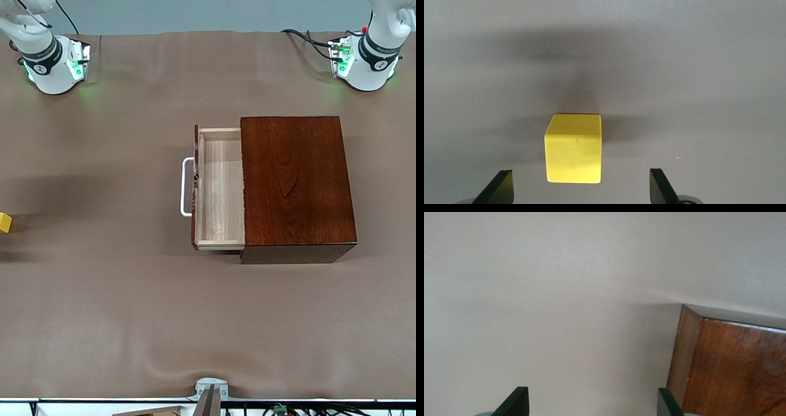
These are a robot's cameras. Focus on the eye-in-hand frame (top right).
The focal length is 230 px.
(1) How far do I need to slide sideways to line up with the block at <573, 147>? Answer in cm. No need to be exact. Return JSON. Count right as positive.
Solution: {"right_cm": -1}
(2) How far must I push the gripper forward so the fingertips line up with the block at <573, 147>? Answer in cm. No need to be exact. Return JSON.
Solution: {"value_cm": 4}
